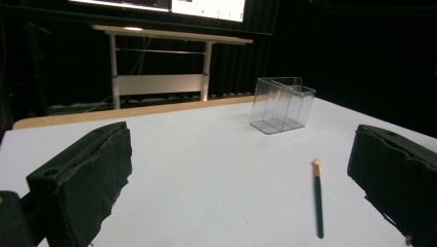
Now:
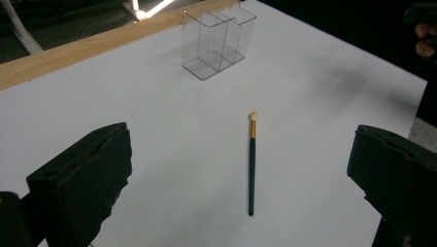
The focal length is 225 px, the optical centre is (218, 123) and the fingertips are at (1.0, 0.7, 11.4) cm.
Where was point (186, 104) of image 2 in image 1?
[251, 146]
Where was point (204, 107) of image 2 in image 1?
[268, 151]
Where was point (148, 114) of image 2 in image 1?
[217, 148]
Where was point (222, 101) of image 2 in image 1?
[285, 149]
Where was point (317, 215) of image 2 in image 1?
out of view
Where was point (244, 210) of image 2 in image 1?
[313, 233]
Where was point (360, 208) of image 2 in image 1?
out of view
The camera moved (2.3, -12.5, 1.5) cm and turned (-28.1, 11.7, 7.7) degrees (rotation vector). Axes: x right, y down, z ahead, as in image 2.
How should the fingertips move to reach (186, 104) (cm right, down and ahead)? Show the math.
Match in image 1: (251, 146)
Lens distortion: small
Without the rotation = (251, 146) rotated by (28.1, -11.7, -7.7) degrees = (200, 29)
Parallax in y = 29 - 104 = -75 px
Pixels from centre = 29 - 123 = -94 px
Depth = (focal length * move down - pixels from centre * move ahead) / parallax = (225 * (-12.5) - (-94) * 1.5) / (-75) = (-2812.5 - (-141)) / (-75) = -2671.5 / (-75) = 35.6 cm
Right of the camera ≈ -5.2 cm
Down from the camera ≈ -3.1 cm
From the fingertips = (right, down, depth) - fingertips = (-5.2, -3.1, 35.6) - (1.0, 0.7, 11.4) = (-6.2, -3.8, 24.2) cm
Between the fingers? no
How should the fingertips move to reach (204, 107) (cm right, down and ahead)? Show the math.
Match in image 1: (268, 151)
Lens distortion: small
Without the rotation = (268, 151) rotated by (28.1, -11.7, -7.7) degrees = (218, 33)
Parallax in y = 33 - 107 = -74 px
Pixels from centre = 33 - 123 = -90 px
Depth = (focal length * move down - pixels from centre * move ahead) / parallax = (225 * (-12.5) - (-90) * 1.5) / (-74) = (-2812.5 - (-135)) / (-74) = -2677.5 / (-74) = 36.2 cm
Right of the camera = (x - centre x) * depth / focal length = (204 - 218) * 36.2 / 225 = -2.3 cm
Down from the camera = (y - centre y) * depth / focal length = (107 - 123) * 36.2 / 225 = -2.6 cm
From the fingertips = (right, down, depth) - fingertips = (-2.3, -2.6, 36.2) - (1.0, 0.7, 11.4) = (-3.3, -3.3, 24.8) cm
Between the fingers? no
